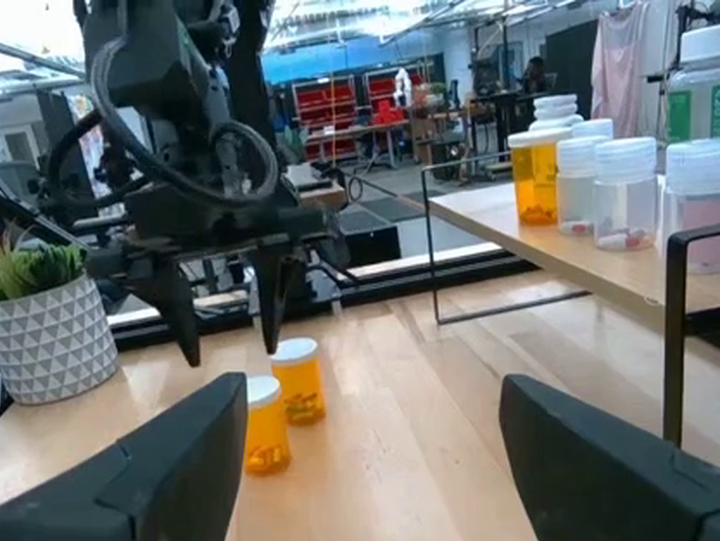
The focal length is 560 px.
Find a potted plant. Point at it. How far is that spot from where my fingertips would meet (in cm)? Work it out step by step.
Where the fingertips would meet: at (381, 408), depth ≈ 10.9 cm
Potted plant: at (37, 296), depth ≈ 59.7 cm
Forward = object depth - fingertip depth = 59.7 - 10.9 = 48.8 cm
Right of the fingertips ≈ -32.1 cm
Down from the fingertips ≈ -3.6 cm
Distance = √(forward² + right² + down²) = √(48.8² + (-32.1)² + (-3.6)²) = 58.5 cm
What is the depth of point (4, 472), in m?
0.508
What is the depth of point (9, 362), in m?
0.620
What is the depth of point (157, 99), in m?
0.321
